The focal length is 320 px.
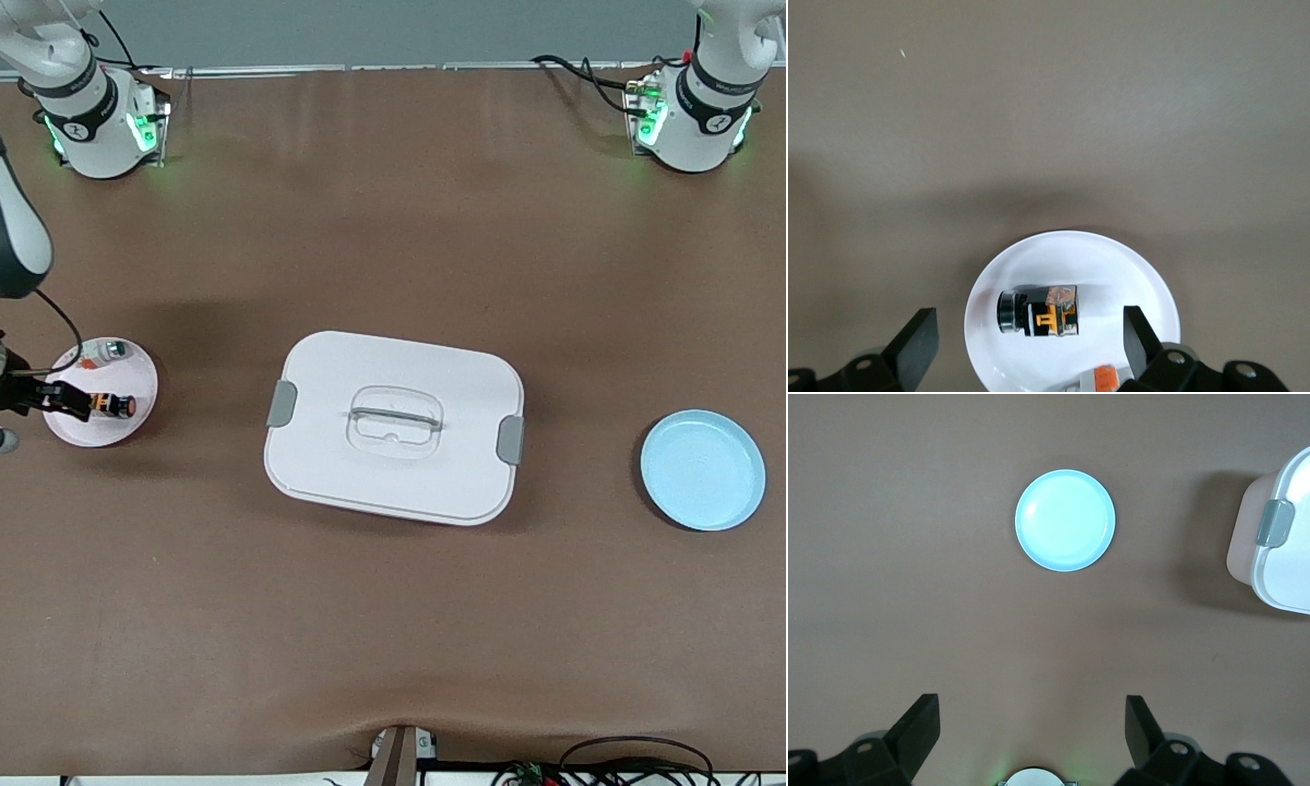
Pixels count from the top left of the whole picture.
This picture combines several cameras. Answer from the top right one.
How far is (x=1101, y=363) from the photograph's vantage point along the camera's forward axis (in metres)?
0.287

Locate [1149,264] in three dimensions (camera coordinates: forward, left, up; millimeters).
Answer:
(256, -80, -54)

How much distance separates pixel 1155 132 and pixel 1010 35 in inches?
5.68

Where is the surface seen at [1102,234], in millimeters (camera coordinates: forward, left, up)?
(276, -45, -33)

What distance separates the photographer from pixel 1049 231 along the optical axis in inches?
11.03

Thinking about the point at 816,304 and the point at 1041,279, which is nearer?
the point at 1041,279

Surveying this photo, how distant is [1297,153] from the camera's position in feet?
0.825

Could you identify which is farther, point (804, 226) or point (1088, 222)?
point (804, 226)

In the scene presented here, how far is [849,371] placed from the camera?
0.326ft

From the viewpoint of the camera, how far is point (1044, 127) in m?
0.268

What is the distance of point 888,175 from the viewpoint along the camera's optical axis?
0.287m

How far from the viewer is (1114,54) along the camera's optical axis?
25.5 centimetres

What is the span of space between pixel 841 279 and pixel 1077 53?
0.305m

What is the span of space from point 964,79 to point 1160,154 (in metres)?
0.178

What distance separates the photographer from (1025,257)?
0.279m

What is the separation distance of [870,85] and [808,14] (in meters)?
0.080

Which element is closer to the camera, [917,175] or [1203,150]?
[1203,150]
